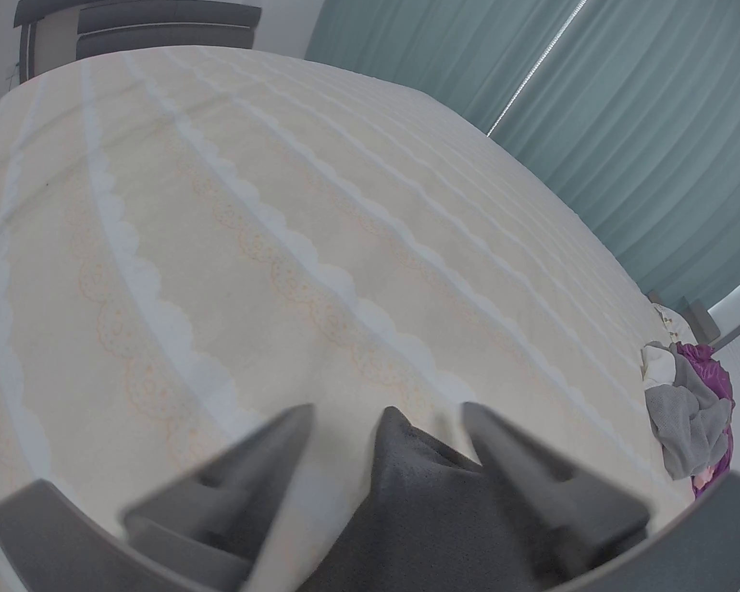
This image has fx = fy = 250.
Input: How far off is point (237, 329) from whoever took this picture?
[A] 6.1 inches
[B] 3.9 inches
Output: B
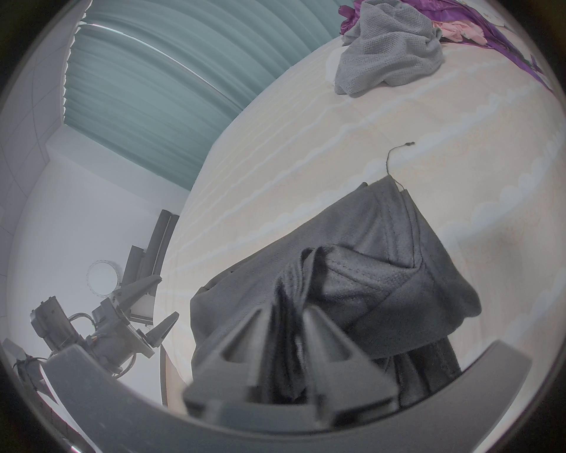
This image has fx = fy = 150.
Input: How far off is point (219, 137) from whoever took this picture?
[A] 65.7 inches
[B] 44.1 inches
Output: B
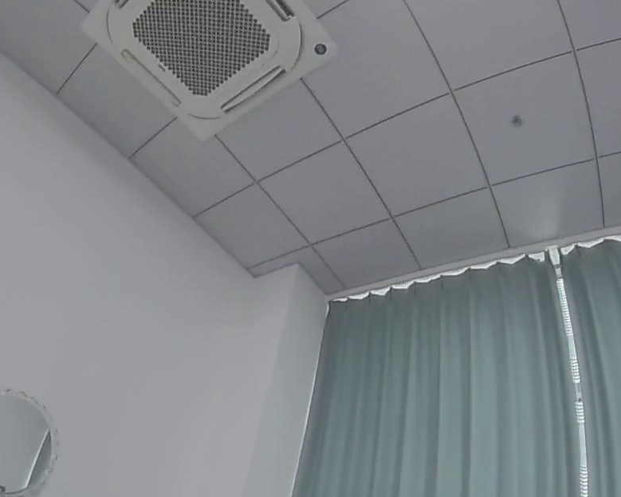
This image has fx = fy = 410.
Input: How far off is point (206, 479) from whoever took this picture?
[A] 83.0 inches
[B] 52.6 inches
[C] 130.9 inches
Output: A
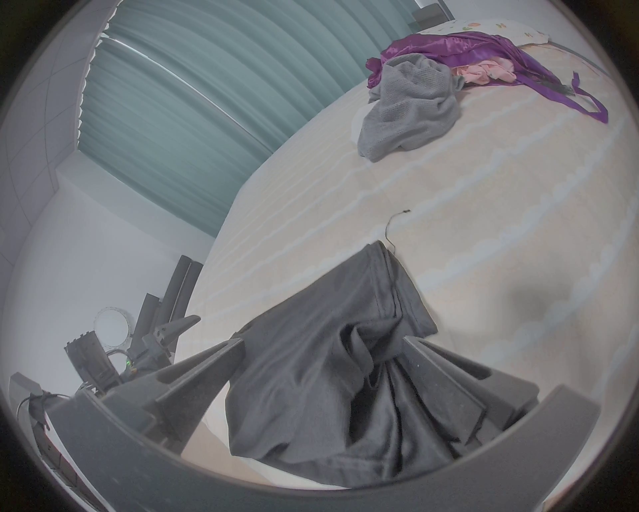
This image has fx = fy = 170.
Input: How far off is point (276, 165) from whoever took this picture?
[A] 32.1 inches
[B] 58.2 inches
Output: A
